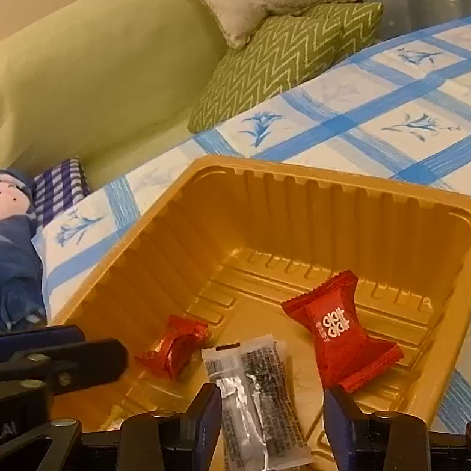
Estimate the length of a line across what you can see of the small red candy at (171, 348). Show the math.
True size ~ 4.4 cm
Edge pixels: (152, 372), (195, 319)
Apparent size = sqrt((195 - 152)**2 + (372 - 319)**2) = 68 px
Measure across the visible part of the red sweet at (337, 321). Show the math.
True size ~ 6.0 cm
Edge pixels: (319, 286), (369, 380)
Apparent size = sqrt((369 - 319)**2 + (380 - 286)**2) = 106 px
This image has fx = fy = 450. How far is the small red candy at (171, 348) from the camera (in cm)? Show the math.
Distance from the camera = focal length * true size / apparent size = 450 * 4.4 / 68 = 29.1 cm
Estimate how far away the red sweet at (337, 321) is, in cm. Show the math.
Distance from the camera = focal length * true size / apparent size = 450 * 6.0 / 106 = 25.5 cm
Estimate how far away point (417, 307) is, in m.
0.267
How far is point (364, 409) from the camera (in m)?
0.234
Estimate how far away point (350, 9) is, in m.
0.894
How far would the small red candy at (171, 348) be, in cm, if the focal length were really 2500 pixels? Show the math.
Distance from the camera = focal length * true size / apparent size = 2500 * 4.4 / 68 = 161.8 cm
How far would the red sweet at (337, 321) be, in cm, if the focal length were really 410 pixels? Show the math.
Distance from the camera = focal length * true size / apparent size = 410 * 6.0 / 106 = 23.2 cm
